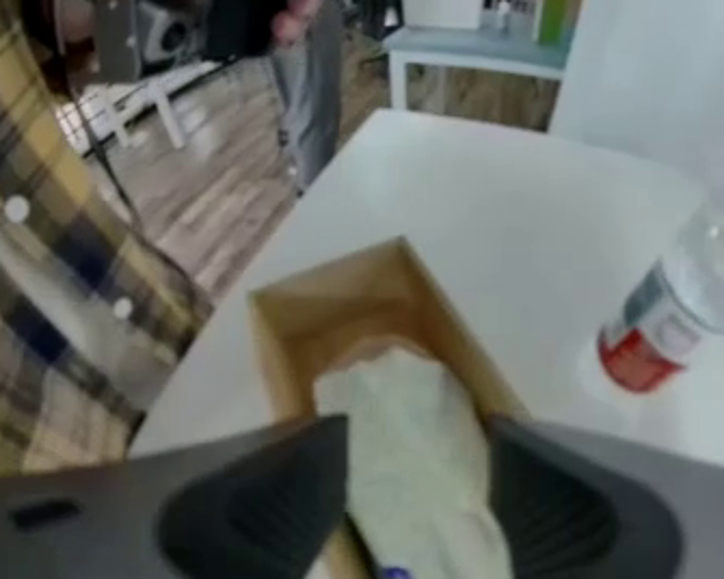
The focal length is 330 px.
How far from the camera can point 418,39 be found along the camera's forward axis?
3.124 ft

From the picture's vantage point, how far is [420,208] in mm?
365

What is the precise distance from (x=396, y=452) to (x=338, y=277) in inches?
4.91

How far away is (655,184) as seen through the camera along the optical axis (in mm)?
353

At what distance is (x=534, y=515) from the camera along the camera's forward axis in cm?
6.9

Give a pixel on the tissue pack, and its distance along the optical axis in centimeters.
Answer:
(400, 411), 15.8 centimeters

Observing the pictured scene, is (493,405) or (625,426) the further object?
(625,426)

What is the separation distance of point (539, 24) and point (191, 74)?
413.4cm

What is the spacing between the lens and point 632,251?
28.9cm

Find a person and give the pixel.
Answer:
(310, 102)

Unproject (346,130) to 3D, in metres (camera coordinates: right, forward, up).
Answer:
(-0.132, 2.252, 1.174)

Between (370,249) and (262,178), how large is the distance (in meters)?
2.065

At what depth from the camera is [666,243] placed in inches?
11.35

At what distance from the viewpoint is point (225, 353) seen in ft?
0.923

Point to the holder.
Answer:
(275, 342)

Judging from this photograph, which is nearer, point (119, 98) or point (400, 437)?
point (400, 437)

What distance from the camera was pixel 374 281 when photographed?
24.6 cm

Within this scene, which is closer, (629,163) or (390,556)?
(390,556)

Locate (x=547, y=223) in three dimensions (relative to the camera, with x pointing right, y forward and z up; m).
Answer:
(0.212, 0.329, 0.074)

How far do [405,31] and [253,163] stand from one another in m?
1.473
